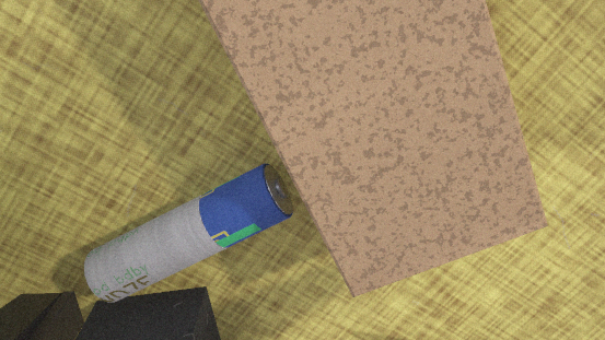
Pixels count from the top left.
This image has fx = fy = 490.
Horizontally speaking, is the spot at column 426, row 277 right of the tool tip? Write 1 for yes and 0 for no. 1
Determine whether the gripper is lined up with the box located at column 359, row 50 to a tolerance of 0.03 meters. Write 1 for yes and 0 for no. 0
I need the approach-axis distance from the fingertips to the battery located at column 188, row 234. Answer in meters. around 0.027 meters
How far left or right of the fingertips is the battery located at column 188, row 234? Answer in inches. left 1.5 inches
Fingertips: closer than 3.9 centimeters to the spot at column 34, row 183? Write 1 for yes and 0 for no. 0
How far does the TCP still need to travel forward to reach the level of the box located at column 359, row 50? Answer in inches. around 0.7 inches
